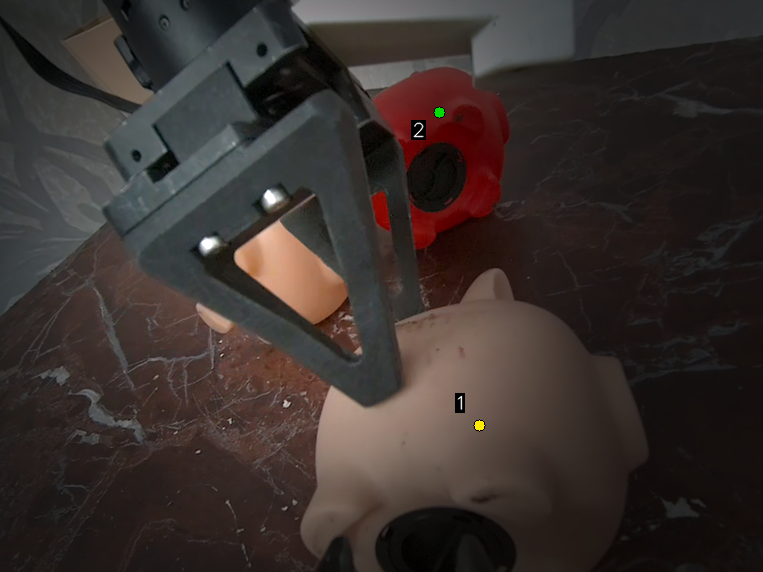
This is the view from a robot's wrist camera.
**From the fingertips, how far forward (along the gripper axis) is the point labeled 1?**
1.3 inches

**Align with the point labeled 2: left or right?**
right

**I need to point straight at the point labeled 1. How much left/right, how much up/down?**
0.8 inches right and 0.2 inches up

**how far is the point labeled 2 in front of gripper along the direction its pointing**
9.2 inches

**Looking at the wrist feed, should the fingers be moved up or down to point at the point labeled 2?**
up

